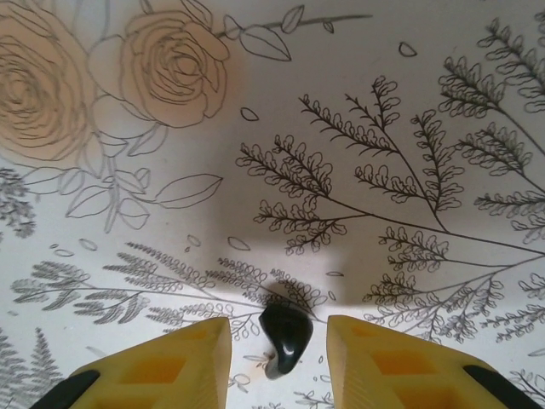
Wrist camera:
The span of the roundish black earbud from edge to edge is 1.4 cm.
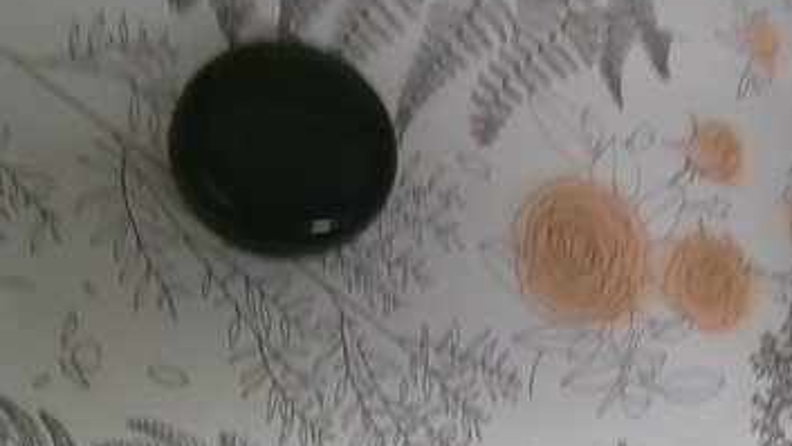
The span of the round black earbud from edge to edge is 4.9 cm.
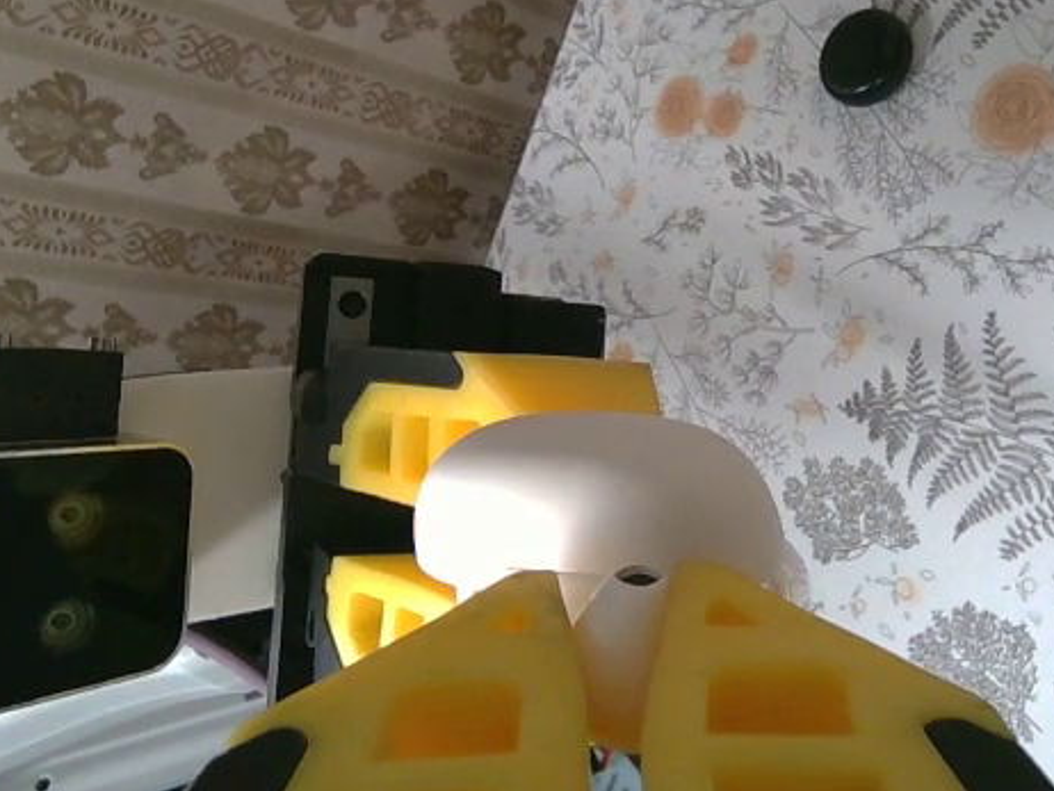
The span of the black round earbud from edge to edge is 4.6 cm.
